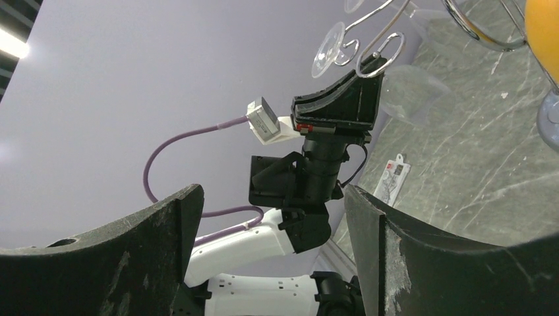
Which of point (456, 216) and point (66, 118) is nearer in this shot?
point (456, 216)

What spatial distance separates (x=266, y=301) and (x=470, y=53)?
25.64 inches

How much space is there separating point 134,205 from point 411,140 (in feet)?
2.285

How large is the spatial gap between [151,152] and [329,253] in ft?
1.781

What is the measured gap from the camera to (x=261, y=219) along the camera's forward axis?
1.458ft

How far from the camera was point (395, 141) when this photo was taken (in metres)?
0.736

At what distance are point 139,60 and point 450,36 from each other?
753 millimetres

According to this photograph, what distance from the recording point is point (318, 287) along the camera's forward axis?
0.514m

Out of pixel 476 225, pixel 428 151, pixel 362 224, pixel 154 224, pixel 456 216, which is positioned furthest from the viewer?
pixel 428 151

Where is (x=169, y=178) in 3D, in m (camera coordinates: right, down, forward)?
(-0.292, 0.054, 0.721)

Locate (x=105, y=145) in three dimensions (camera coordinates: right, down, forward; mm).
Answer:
(-427, -27, 678)

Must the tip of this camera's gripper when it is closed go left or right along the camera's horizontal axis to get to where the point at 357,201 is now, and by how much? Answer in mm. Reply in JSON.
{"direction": "right", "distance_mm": 37}

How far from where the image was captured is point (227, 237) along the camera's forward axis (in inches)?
17.40

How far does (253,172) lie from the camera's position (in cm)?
40.2

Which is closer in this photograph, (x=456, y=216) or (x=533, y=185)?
(x=533, y=185)

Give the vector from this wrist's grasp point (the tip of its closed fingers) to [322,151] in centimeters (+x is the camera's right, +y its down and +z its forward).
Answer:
(5.5, -2.6, 22.5)

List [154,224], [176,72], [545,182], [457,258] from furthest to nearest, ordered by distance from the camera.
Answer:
[176,72], [545,182], [154,224], [457,258]

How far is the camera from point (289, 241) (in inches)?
16.59

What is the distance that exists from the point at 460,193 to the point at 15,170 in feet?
3.070

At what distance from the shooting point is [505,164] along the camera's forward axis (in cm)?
44.9

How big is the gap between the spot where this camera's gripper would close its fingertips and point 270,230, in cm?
28.8

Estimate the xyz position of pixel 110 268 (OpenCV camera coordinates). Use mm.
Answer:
(-43, 28, 71)

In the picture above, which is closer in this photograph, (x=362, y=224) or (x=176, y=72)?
(x=362, y=224)

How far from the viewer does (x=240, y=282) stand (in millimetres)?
493

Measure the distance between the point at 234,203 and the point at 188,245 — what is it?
25.74 inches

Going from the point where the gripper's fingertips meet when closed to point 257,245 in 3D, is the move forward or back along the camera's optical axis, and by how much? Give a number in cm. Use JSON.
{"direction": "forward", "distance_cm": 27.9}

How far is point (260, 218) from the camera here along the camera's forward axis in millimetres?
446
